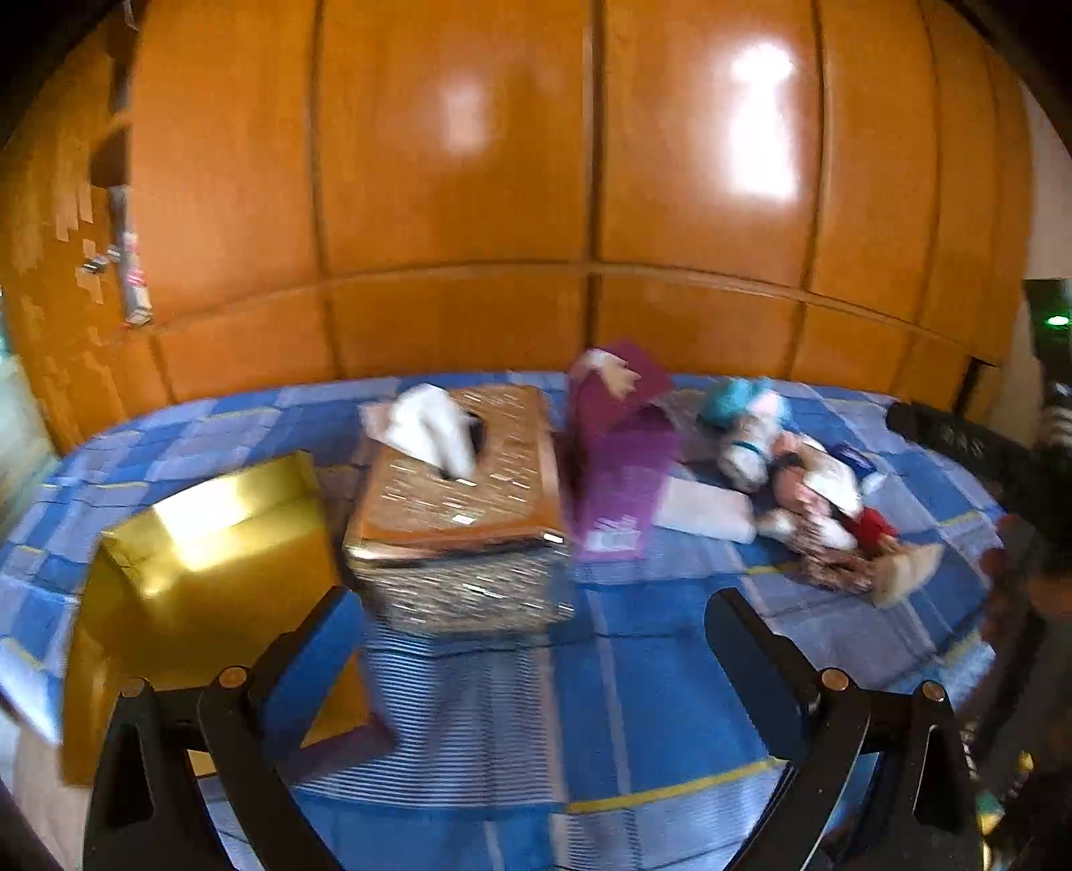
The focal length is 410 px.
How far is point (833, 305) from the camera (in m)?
0.563
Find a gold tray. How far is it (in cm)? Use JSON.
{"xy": [191, 585], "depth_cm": 26.6}
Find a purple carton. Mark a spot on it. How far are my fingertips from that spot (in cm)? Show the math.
Where the fingertips would meet: pixel (531, 575), depth ≈ 13.1 cm
Purple carton: pixel (620, 439), depth ≈ 24.8 cm
Forward = object depth − fingertip depth = 24.8 − 13.1 = 11.7 cm
Right of the fingertips ≈ 5.4 cm
Down from the fingertips ≈ -5.2 cm
Total distance = √(forward² + right² + down²) = √(11.7² + 5.4² + (-5.2)²) = 13.9 cm
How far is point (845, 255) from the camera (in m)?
0.500
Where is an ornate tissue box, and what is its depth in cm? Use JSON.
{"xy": [448, 555], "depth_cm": 19.9}
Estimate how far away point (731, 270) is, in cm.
52.9
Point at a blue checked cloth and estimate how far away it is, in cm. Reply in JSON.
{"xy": [597, 742], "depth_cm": 19.6}
